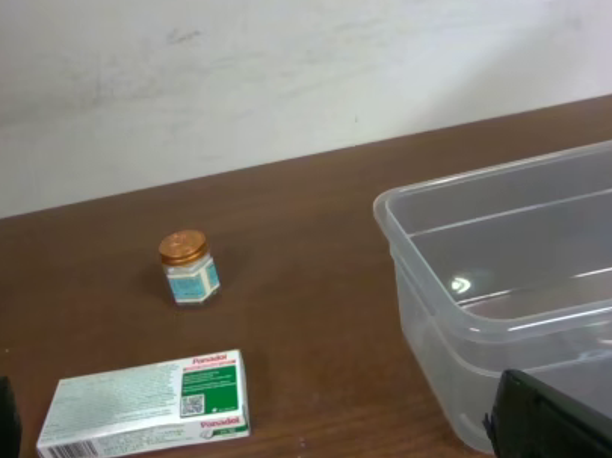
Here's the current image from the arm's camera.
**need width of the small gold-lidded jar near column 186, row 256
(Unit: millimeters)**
39 millimeters

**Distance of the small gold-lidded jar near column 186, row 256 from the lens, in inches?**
15.2 inches

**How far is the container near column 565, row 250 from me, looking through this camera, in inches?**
12.7 inches

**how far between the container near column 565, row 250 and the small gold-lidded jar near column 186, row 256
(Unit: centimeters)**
26.8 centimeters

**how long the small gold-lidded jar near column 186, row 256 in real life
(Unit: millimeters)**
61 millimeters

